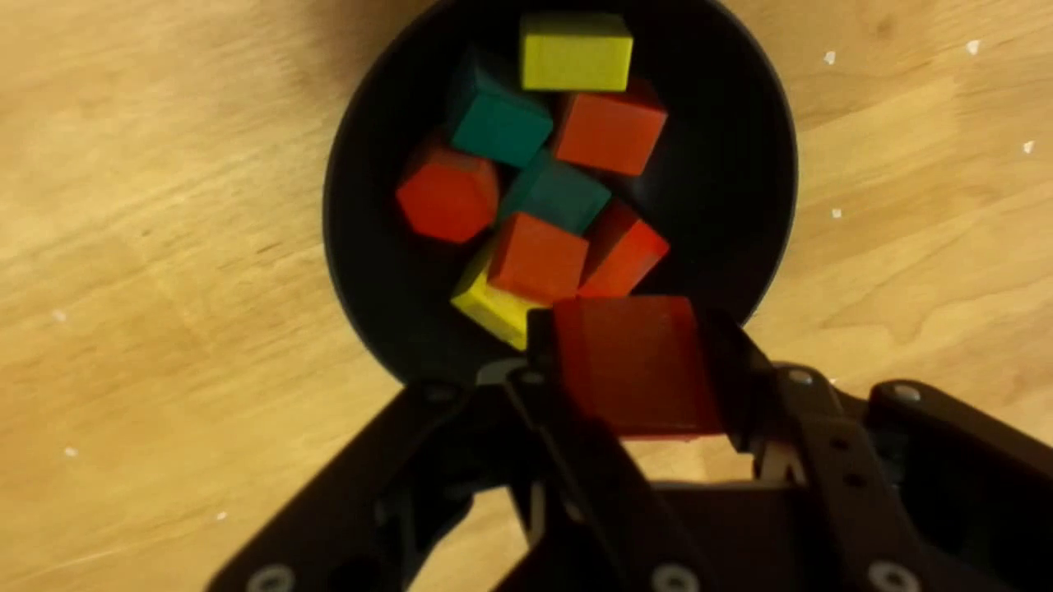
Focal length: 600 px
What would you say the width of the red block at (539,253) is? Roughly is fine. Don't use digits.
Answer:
Thirty-five millimetres
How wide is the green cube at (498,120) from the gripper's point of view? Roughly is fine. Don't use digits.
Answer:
Forty-one millimetres
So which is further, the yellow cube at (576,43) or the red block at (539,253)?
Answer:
The red block
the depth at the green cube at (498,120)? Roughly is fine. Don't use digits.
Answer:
Two hundred fifteen millimetres
